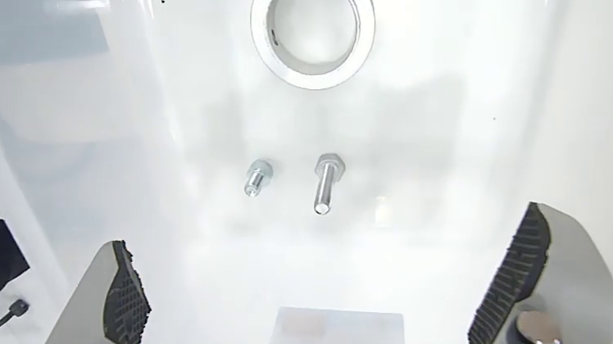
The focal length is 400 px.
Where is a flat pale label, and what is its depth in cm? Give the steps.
Pixel: (338, 340)
Opposite edges: (272, 334), (404, 342)
Apparent size = √((404 - 272)² + (342 - 334)²) = 132 px
Physical size ≈ 6.0 cm
Depth = focal length × physical size / apparent size = 400 × 6.0 / 132 = 18.2 cm
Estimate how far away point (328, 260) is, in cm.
24.0
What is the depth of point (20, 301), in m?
1.353
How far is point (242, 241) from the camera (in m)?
0.236
